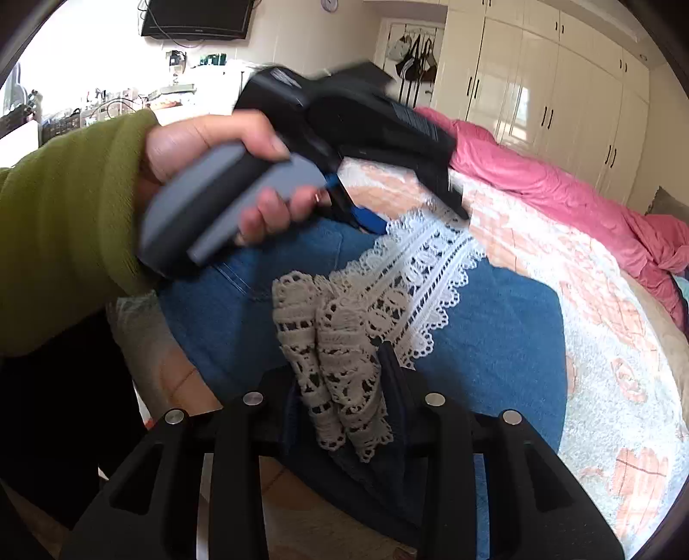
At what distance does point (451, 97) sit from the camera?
1.980 m

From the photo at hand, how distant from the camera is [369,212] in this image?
0.745 feet

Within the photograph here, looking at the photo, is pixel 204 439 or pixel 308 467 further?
pixel 308 467

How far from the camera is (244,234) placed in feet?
0.449

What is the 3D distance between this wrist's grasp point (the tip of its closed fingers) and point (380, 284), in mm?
48

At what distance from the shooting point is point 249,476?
0.048 meters

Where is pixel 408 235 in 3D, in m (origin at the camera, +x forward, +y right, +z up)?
(0.180, 0.046, 0.034)

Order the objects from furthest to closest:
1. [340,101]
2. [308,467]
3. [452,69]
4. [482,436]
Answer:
[452,69]
[340,101]
[308,467]
[482,436]

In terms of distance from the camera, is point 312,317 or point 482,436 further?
point 312,317

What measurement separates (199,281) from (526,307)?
0.749 feet

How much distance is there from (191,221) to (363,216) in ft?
0.483

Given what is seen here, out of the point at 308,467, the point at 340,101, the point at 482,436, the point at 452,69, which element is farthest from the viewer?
the point at 452,69

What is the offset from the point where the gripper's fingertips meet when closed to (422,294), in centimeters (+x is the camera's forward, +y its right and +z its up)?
(2.1, 4.6, 3.0)

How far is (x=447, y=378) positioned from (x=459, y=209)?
0.114m

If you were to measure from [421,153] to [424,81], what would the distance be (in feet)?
11.174

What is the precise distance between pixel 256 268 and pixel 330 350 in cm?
9.5

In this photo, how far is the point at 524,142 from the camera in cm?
185.0

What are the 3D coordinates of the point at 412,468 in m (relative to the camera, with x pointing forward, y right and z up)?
(0.087, 0.029, -0.077)

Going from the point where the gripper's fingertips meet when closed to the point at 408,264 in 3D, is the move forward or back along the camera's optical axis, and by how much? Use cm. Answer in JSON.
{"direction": "forward", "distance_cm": 3.3}

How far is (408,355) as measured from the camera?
128 millimetres

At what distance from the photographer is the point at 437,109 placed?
6.996ft

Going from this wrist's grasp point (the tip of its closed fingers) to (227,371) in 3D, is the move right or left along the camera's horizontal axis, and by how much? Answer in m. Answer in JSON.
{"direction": "left", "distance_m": 0.058}

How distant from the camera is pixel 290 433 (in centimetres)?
7.3

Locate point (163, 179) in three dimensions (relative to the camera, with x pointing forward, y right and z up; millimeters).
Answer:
(105, -92, 53)

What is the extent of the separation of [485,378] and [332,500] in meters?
0.099

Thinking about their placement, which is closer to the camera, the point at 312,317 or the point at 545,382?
the point at 312,317

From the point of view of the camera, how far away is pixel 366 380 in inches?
3.73
